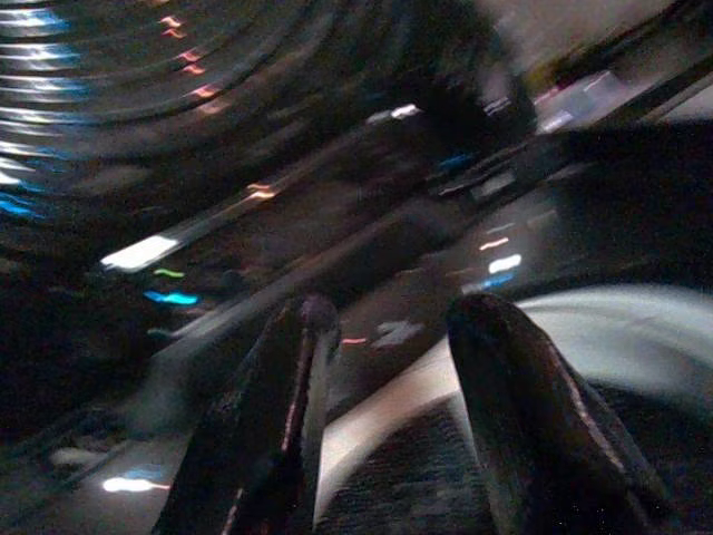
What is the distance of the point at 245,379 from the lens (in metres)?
0.072

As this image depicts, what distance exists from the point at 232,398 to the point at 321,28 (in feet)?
1.365

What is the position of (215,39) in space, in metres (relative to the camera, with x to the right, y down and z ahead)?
(-0.132, -0.212, 0.423)

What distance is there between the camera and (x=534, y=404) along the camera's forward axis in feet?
0.216

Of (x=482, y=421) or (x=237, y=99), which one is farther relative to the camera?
(x=237, y=99)

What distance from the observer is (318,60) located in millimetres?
416

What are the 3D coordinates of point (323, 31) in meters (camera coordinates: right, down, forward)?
(-0.031, -0.214, 0.412)

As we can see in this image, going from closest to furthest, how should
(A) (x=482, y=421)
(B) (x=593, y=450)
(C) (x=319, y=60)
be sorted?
(B) (x=593, y=450)
(A) (x=482, y=421)
(C) (x=319, y=60)

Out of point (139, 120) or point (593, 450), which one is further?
point (139, 120)

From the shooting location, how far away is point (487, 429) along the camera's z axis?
0.262 feet

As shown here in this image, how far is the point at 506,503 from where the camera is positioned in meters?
0.073

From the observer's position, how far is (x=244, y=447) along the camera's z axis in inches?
2.42

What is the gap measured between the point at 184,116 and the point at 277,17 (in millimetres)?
125

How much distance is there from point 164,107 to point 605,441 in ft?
1.494

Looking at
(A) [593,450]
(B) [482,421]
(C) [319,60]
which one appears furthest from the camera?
(C) [319,60]

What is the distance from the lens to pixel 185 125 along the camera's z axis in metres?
0.420

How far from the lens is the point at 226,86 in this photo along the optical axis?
1.401 ft

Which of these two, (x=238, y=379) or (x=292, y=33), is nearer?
(x=238, y=379)

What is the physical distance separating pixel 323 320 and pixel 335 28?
1.282 ft

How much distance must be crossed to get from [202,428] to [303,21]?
42.6cm

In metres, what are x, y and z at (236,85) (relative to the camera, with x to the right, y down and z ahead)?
(-0.113, -0.171, 0.426)

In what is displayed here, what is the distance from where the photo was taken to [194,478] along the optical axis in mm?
60

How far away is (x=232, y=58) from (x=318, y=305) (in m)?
0.406
